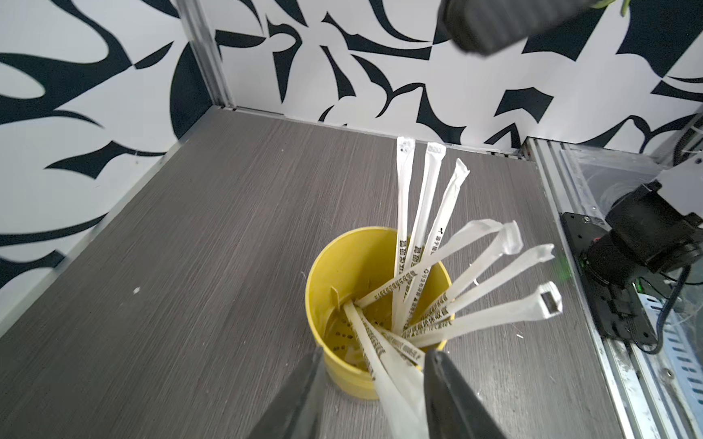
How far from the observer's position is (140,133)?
49.4 centimetres

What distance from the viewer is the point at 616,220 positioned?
1.066ft

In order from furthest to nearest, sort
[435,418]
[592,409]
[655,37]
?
[655,37] > [592,409] > [435,418]

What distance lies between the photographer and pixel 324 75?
1.957ft

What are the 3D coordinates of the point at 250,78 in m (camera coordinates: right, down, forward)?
(-0.231, -0.305, 0.638)

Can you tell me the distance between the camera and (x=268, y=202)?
475 millimetres

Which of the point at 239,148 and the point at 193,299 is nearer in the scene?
the point at 193,299

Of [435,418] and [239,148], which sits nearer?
[435,418]

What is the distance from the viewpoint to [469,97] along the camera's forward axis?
55.8 centimetres

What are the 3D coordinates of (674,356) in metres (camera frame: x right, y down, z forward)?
(0.421, 0.168, 0.325)

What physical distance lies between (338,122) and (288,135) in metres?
0.143

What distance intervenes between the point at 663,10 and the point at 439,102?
0.367 m

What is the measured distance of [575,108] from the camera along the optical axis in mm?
527

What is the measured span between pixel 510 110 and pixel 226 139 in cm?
60.2

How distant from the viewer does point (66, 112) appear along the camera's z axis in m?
0.389

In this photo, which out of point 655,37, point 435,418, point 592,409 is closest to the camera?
point 435,418

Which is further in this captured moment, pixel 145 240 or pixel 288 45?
pixel 288 45

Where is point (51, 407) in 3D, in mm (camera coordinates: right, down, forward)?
(-301, 178, 300)

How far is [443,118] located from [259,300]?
20.28 inches

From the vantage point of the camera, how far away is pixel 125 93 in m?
0.459

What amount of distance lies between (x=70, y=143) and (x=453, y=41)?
527 mm

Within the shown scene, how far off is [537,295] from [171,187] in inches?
21.46

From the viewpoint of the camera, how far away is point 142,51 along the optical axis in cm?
47.3
